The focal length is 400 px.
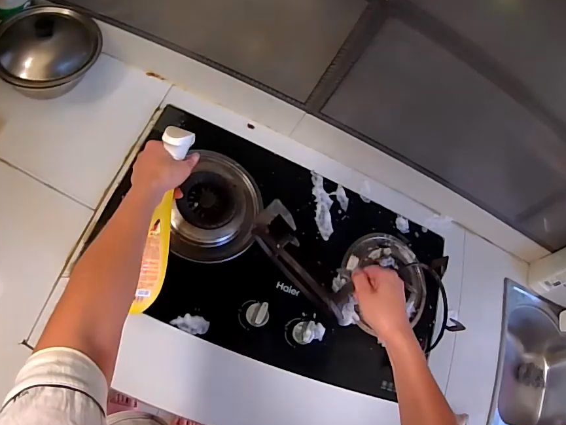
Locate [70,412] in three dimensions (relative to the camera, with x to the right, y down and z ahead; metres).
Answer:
(-0.128, 0.136, 0.210)

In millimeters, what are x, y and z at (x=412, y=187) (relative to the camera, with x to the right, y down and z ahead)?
(318, -55, 946)

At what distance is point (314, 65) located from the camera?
0.69m

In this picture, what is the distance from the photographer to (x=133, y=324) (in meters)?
0.60

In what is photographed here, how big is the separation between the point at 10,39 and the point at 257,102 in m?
0.54

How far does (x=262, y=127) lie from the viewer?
83.8cm

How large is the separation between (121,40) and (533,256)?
4.155 feet

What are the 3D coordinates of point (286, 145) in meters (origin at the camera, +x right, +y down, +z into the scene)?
(0.008, -0.138, 0.835)

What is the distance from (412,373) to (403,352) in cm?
2.8

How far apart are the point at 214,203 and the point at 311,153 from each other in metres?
0.26

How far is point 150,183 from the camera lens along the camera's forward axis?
426mm

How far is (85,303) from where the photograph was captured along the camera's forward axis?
0.29 meters

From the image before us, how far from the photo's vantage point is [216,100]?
0.83m

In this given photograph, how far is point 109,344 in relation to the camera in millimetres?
293

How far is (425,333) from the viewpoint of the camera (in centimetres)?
79.0

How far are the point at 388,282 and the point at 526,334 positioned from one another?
1007mm

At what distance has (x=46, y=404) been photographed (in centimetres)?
20.5
